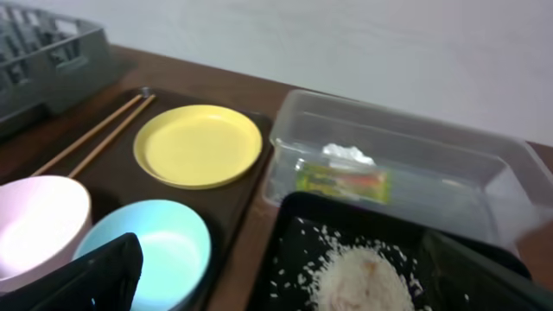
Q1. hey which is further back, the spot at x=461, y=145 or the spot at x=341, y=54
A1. spot at x=341, y=54

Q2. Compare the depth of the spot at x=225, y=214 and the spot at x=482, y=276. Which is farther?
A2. spot at x=225, y=214

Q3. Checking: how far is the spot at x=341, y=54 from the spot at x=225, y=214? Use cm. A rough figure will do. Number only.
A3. 38

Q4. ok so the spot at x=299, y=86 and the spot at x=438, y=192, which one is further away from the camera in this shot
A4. spot at x=299, y=86

